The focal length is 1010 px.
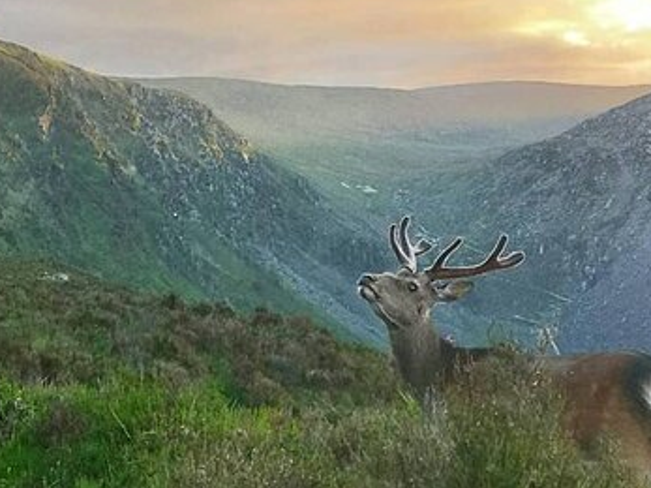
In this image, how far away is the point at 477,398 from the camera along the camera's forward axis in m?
5.48

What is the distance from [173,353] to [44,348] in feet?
9.93

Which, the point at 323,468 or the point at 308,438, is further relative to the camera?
the point at 308,438

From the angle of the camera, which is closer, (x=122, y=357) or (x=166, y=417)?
(x=166, y=417)

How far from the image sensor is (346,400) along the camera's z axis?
14.5 m

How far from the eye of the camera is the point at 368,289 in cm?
1093

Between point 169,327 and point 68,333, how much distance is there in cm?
277

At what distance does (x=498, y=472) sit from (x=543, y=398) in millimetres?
1246

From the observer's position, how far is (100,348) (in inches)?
578

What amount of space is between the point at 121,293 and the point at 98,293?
2535mm

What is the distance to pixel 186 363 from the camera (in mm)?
14754

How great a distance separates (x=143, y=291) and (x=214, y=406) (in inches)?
990

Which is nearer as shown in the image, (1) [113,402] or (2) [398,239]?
(1) [113,402]

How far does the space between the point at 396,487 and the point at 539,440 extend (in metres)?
0.79

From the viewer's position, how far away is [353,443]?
288 inches

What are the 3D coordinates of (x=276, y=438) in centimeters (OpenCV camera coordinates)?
(-35, 139, 729)

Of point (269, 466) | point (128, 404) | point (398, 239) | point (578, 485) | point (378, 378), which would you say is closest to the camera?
point (578, 485)

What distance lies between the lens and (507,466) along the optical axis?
15.3 ft

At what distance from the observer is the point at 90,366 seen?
11.7 meters

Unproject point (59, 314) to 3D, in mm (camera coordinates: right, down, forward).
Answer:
(-4709, 1251, 18320)

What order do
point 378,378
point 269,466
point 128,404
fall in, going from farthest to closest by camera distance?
1. point 378,378
2. point 128,404
3. point 269,466

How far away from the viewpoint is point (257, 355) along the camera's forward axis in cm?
1711

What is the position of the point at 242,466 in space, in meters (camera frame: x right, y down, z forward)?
(-0.44, 1.19, 5.44)
